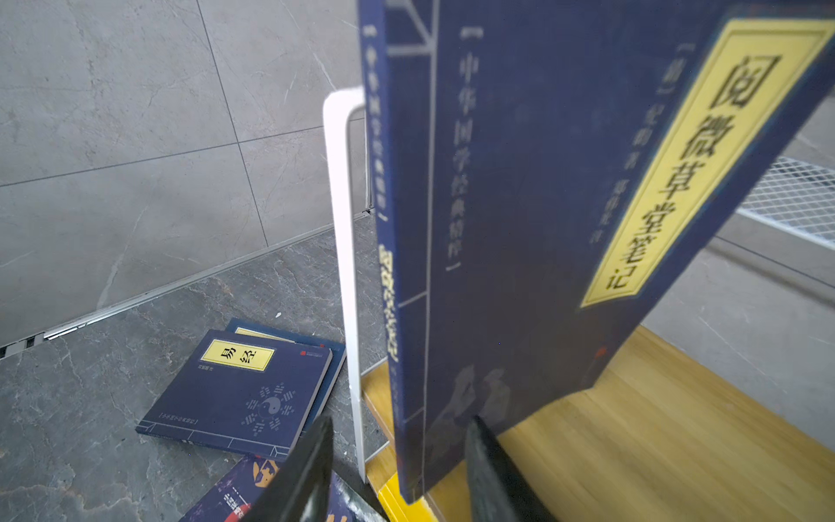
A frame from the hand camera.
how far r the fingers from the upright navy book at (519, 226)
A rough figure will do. 7 cm in a straight line.
